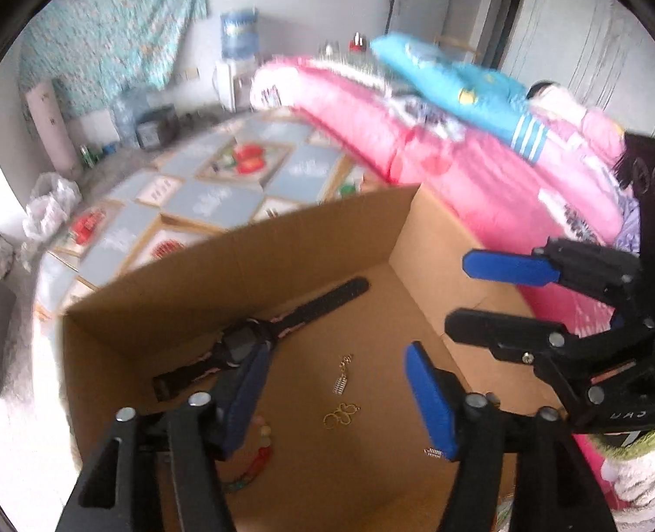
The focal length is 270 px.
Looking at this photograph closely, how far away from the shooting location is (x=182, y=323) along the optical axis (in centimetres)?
20.0

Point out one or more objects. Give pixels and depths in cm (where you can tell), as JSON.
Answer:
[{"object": "small silver clip", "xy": [431, 452]}, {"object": "water dispenser", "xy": [238, 36]}, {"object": "coloured bead bracelet", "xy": [258, 461]}, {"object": "blue pillow", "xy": [459, 89], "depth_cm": 48.8}, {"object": "black watch", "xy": [242, 342], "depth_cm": 22.0}, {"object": "open cardboard box", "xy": [229, 268], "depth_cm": 18.5}]

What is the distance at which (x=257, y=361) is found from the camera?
9.5cm

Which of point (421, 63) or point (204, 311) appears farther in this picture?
point (421, 63)

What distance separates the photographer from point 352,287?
0.28 meters

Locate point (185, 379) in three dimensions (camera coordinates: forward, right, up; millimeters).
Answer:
(203, -130, -101)

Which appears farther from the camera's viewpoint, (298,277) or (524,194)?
(524,194)

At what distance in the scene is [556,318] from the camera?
257 millimetres

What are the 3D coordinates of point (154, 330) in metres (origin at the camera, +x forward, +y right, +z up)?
(0.185, -0.146, -0.052)

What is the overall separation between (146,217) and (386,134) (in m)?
0.41

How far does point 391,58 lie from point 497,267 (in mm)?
712

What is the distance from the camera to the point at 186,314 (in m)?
0.20

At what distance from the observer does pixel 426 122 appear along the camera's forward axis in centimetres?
47.8

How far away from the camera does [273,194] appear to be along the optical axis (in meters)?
0.35

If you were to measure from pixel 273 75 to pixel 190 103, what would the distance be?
4.487 ft

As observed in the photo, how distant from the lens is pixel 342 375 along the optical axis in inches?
8.84

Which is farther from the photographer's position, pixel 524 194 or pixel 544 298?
pixel 524 194
